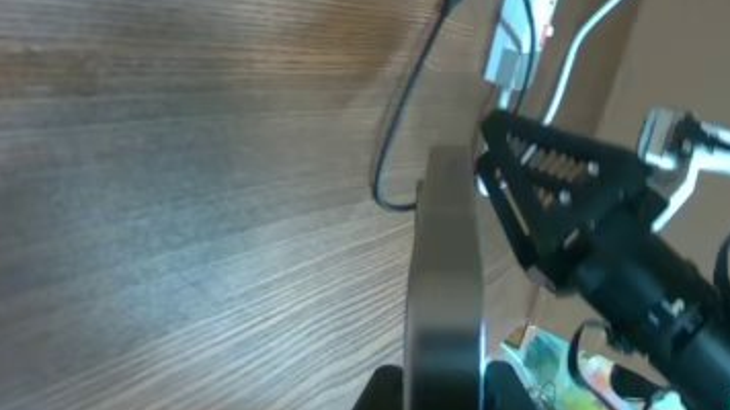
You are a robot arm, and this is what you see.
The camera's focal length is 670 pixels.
- What's nearer the camera in this picture, the spot at <83, 68> or the spot at <466, 97>? Format: JSON
- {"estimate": "spot at <83, 68>"}
- Give me the direct distance from the spot at <322, 316> to the spot at <208, 253>. Answer in cm. Format: JSON
- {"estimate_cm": 13.7}
- Which one is farther, camera-wise: the spot at <450, 31> or the spot at <193, 140>? Format: JSON
- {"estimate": "spot at <450, 31>"}
- Could you estimate how far the spot at <339, 33> is from the camera, in cm? Format: JSON
- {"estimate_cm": 33.6}
- Distance of the spot at <208, 253> from camera < 20cm? Format: JSON
- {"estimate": false}
- At what distance from the camera does the spot at <322, 316> appear, in cm? Format: JSON
- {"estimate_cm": 44.5}
- Please estimate how far the spot at <339, 33> lies from the spot at <193, 140>. Answer in cm. Format: JSON
- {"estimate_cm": 9.6}
- Can you measure the spot at <466, 97> to the spot at <450, 31>, in cm? Format: JSON
- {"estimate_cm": 7.3}
